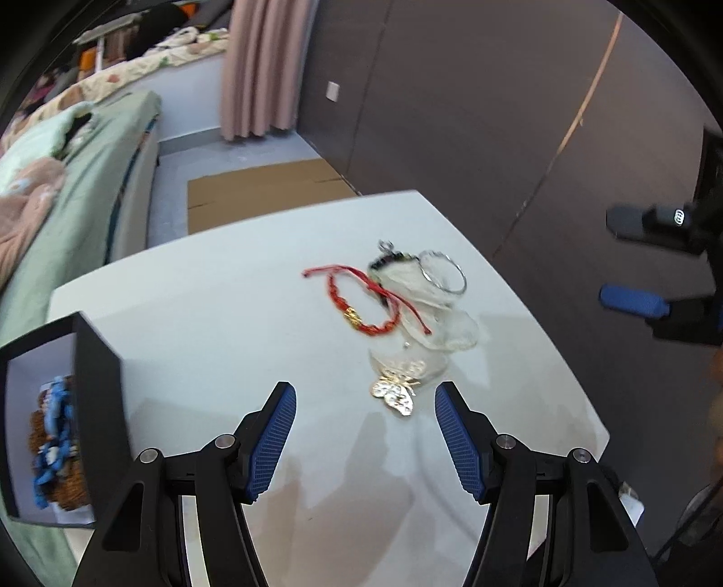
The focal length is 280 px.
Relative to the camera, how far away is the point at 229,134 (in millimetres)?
1100

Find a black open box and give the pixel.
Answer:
(95, 407)

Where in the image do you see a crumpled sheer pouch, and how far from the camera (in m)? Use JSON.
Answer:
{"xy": [434, 316], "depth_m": 0.209}

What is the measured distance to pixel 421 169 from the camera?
0.729 meters

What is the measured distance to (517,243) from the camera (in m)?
0.555

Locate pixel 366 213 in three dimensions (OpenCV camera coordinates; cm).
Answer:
(0.3, -10.3, 27.2)

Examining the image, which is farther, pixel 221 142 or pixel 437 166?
pixel 221 142

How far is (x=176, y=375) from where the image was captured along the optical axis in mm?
145

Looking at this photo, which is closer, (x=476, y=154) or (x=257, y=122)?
(x=476, y=154)

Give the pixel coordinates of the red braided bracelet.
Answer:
(362, 298)

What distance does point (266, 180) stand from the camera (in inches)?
40.17

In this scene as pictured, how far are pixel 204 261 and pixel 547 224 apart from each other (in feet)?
1.970

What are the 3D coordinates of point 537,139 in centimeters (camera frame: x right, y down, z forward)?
(36.0, -36.2, 40.8)

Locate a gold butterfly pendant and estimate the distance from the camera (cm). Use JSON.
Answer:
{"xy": [396, 393], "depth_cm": 17.0}

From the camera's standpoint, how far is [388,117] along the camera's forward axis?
2.459 feet

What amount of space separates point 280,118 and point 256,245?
1461 mm

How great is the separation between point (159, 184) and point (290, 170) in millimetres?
637

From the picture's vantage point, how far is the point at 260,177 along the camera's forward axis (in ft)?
3.381

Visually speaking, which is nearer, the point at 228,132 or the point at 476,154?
the point at 476,154

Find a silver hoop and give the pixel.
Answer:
(445, 271)

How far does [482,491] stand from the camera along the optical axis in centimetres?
6.0

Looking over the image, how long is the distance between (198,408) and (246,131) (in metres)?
1.517
